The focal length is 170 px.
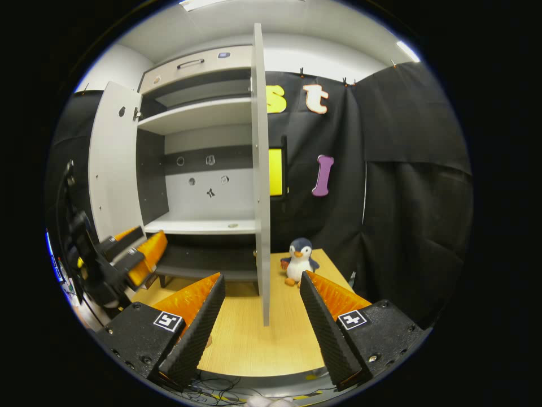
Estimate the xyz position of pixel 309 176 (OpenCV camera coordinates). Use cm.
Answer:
(23.3, -18.8, 99.9)

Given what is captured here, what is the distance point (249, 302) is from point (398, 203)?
92.7cm

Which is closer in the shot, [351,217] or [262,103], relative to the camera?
[262,103]

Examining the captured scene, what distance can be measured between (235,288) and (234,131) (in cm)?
69.3

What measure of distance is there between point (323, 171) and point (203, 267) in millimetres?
873

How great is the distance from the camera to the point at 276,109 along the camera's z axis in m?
0.892

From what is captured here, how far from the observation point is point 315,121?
0.919 meters

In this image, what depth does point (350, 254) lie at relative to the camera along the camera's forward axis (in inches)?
43.87

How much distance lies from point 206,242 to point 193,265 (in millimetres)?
171

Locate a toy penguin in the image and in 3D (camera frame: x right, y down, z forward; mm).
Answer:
(299, 262), at (112, 250, 613)

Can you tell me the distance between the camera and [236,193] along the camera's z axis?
0.664m

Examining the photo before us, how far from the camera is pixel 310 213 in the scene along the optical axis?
1.051 m

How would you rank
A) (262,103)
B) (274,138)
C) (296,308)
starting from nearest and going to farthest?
(262,103)
(296,308)
(274,138)

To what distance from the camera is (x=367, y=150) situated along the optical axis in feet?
3.000

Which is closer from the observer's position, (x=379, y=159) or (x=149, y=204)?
(x=149, y=204)

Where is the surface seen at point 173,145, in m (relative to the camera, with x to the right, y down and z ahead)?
(-0.406, -0.291, 0.594)

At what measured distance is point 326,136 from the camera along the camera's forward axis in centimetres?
94.9

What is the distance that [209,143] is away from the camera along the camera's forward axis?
609mm
